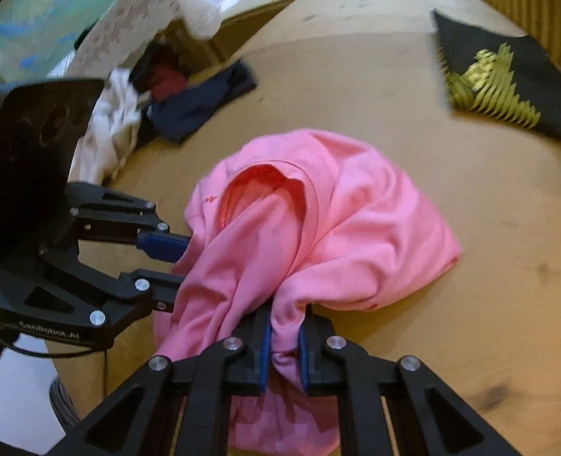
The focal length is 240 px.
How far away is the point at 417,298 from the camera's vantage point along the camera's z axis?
0.111 m

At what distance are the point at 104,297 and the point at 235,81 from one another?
0.311m

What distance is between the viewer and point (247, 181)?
113mm

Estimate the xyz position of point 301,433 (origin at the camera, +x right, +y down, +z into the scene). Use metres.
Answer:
(0.010, 0.099, 0.086)

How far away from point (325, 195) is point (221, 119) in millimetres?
217

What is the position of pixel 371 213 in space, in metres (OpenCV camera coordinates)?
(0.041, -0.007, 0.104)

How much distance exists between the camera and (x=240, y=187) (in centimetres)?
11.4

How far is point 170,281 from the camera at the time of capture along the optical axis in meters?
0.113

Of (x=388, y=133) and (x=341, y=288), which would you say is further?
(x=388, y=133)

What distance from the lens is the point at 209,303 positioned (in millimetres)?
100

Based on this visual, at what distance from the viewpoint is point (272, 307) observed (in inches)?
3.83

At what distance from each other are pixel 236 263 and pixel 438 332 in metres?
0.108

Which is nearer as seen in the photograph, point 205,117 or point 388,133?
point 388,133

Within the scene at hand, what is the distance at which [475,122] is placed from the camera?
0.138 m

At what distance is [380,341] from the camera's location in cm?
10.9

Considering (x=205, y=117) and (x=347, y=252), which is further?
(x=205, y=117)

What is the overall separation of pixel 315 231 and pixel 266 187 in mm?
31

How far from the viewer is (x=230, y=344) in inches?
3.03

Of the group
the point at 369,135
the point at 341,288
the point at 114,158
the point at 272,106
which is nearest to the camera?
the point at 341,288

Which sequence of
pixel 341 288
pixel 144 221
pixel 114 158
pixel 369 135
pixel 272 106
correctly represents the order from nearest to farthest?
1. pixel 341 288
2. pixel 144 221
3. pixel 369 135
4. pixel 272 106
5. pixel 114 158

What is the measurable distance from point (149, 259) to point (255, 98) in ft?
0.702

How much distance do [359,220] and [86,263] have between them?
0.361 m

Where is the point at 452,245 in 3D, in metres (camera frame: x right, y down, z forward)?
(0.093, 0.009, 0.108)
